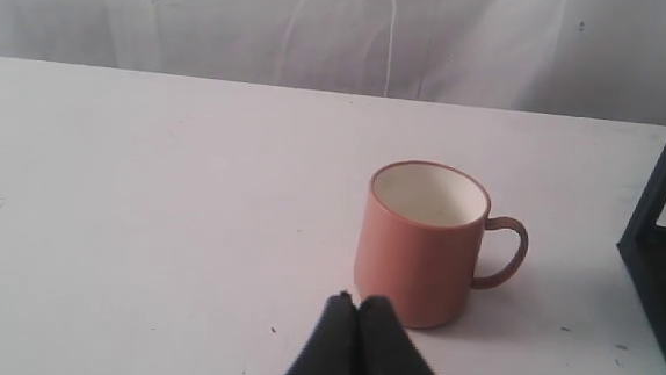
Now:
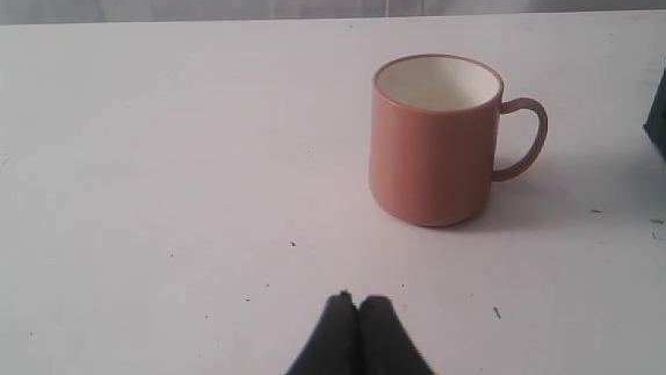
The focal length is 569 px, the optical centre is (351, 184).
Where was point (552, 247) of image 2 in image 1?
[521, 364]
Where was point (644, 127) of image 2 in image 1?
[617, 245]
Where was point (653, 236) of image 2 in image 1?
[617, 362]
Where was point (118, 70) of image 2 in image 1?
[123, 120]
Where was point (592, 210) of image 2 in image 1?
[562, 328]
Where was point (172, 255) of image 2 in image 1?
[154, 331]
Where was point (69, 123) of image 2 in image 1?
[68, 173]
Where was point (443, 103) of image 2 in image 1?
[433, 209]
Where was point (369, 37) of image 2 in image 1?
[368, 115]
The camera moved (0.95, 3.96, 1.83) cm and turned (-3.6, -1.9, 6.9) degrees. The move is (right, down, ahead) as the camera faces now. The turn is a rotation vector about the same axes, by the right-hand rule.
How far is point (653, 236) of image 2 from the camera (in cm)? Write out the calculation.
Same point in image 1: (617, 362)
Lens distortion: small
Corrected for the turn = (617, 362) rotated by (3.6, 1.9, -6.9) degrees = (653, 292)
Shift in y = 292 - 236 = 56 px
Pixels from centre = 292 - 184 = 108 px
Depth = (focal length * move down - pixels from centre * move ahead) / shift = (569 * 3.96 - 108 * 1.83) / 56 = (2253.24 - 197.64) / 56 = 2055.6 / 56 = 36.7 cm
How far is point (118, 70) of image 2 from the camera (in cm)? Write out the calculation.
Same point in image 1: (123, 120)
Lens distortion: small
Corrected for the turn = (123, 120) rotated by (3.6, 1.9, -6.9) degrees = (135, 111)
Shift in y = 111 - 70 = 41 px
Pixels from centre = 111 - 184 = -73 px
Depth = (focal length * move down - pixels from centre * move ahead) / shift = (569 * 3.96 - (-73) * 1.83) / 41 = (2253.24 - (-133.59)) / 41 = 2386.83 / 41 = 58.2 cm
